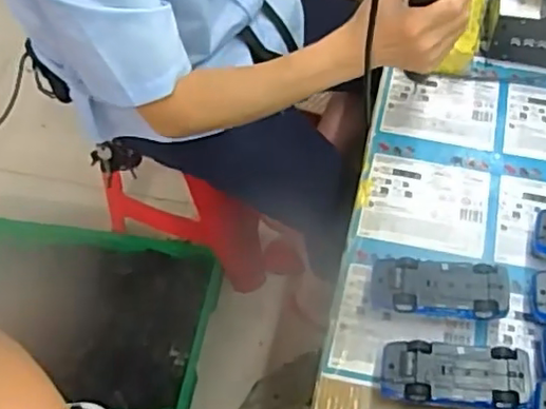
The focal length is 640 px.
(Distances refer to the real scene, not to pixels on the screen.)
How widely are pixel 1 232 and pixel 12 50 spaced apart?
0.749 meters

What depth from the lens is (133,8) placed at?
0.670 meters

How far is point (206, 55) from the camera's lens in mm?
896

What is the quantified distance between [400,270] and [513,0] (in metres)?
0.361

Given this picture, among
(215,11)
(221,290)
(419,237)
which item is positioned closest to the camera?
(419,237)

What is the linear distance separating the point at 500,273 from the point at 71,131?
1.331 m

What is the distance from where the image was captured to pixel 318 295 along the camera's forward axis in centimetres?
129.6

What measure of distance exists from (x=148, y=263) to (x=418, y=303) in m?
0.899

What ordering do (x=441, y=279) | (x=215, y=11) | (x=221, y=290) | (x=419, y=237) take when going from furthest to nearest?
1. (x=221, y=290)
2. (x=215, y=11)
3. (x=419, y=237)
4. (x=441, y=279)

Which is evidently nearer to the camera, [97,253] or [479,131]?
[479,131]

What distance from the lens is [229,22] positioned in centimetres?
92.1

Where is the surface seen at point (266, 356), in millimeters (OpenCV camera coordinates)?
(-10, 306, 1311)

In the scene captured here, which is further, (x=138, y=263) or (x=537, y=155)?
(x=138, y=263)

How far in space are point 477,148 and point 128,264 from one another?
89.0 centimetres

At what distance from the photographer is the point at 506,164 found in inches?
27.20

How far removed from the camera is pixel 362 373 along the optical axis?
59.1 cm

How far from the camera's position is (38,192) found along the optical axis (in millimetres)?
1565

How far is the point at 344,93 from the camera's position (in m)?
1.182

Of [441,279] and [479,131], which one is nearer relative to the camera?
[441,279]

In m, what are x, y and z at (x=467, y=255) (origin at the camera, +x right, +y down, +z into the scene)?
(0.198, 0.053, 0.635)

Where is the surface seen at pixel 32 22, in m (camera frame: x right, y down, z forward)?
(-0.285, -0.219, 0.797)

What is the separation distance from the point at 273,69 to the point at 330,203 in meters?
0.319

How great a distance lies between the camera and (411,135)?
72.4 cm
